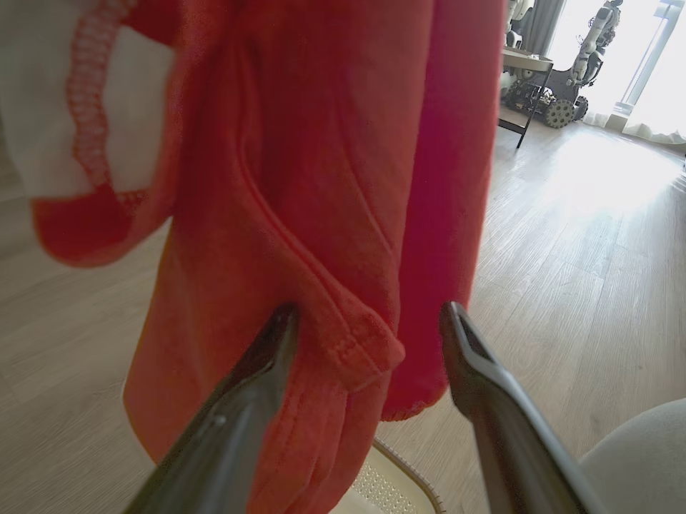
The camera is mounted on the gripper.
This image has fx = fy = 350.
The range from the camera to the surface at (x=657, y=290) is 1.05 m.
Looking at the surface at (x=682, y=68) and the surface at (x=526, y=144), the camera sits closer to the surface at (x=526, y=144).
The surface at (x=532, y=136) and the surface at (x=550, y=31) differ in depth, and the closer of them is the surface at (x=532, y=136).
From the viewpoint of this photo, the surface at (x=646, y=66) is 2.72 m away.
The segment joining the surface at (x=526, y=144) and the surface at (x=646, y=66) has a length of 1.69 m.
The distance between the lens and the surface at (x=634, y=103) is 2.85 m.
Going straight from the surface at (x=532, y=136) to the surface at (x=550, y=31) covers 1.25 m.
